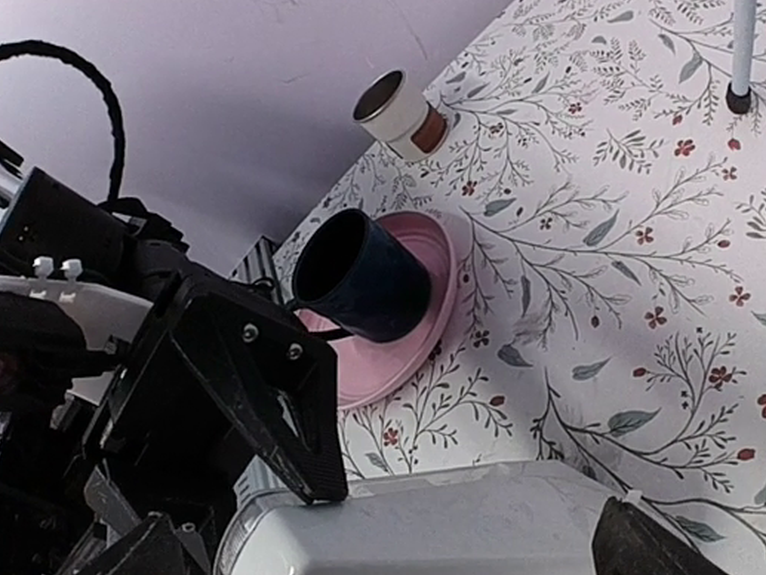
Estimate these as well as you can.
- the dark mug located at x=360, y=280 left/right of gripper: Left
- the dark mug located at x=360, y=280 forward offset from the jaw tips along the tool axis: 275 mm
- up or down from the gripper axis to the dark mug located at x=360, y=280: Down
